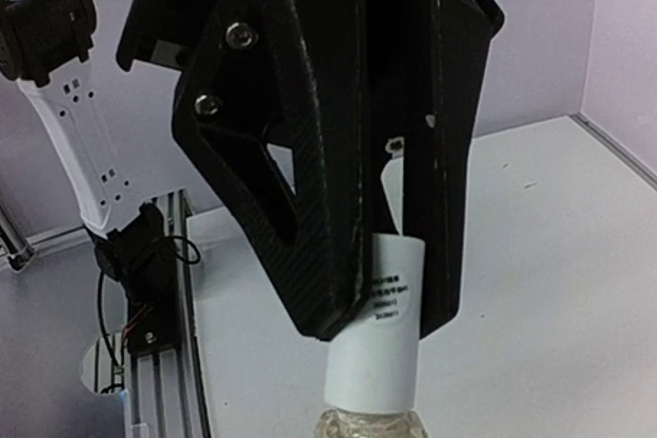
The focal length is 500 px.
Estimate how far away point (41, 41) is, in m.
0.330
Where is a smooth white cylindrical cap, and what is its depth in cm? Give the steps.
Location: (373, 356)
Endpoints: (368, 412), (382, 235)
Apparent size = √((382 - 368)² + (412 - 235)²) = 178 px
Actual size ≈ 3.0 cm
Depth = focal length × actual size / apparent size = 500 × 3.0 / 178 = 8.4 cm
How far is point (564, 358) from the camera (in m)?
0.508
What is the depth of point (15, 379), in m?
0.520
